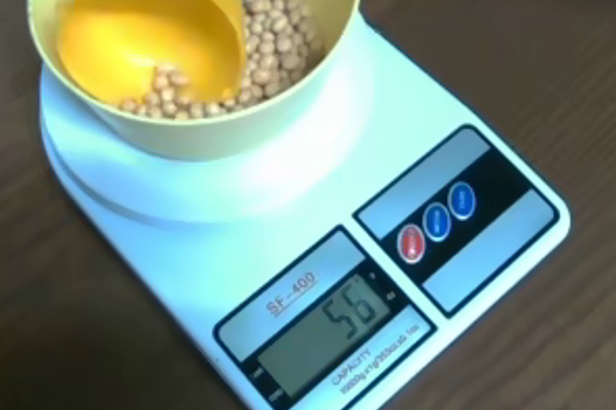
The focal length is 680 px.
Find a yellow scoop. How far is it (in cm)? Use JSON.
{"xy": [150, 7], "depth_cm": 22.5}
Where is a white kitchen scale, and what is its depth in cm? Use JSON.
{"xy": [327, 250], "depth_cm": 26.5}
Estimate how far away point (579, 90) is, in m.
0.315
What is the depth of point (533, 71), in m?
0.320
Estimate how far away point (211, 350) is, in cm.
25.2
